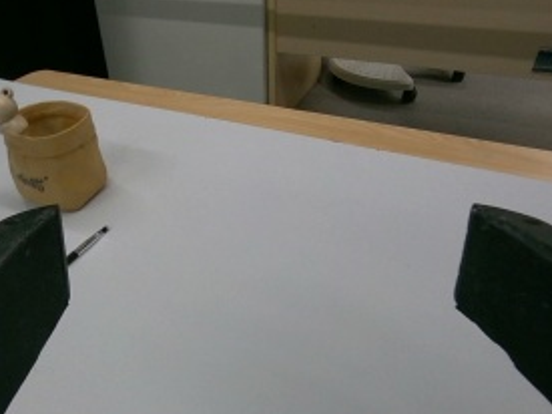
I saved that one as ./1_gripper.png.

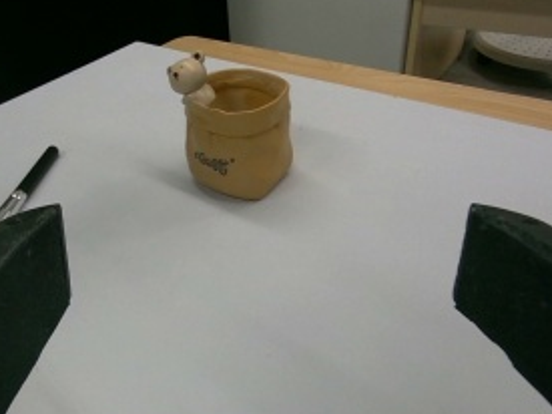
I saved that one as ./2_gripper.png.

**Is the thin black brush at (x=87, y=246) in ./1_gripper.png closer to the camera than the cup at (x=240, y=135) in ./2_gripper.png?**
no

